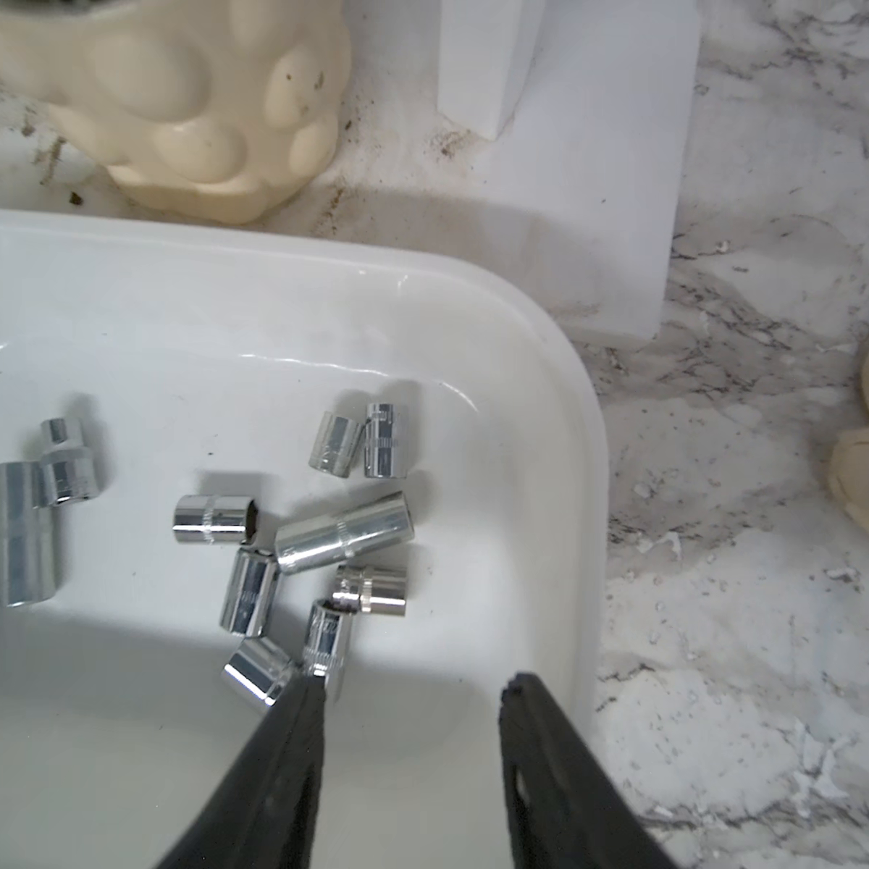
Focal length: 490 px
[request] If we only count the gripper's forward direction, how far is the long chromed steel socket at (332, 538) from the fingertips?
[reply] about 2.9 inches
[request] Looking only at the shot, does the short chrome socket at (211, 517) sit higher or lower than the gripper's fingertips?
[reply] higher
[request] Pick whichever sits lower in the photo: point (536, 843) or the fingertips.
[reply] point (536, 843)
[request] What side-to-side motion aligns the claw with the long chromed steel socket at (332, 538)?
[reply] left by 1.0 inches
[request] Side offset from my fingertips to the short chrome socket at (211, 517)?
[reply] left by 2.6 inches
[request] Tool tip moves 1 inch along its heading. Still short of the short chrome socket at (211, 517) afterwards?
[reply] yes
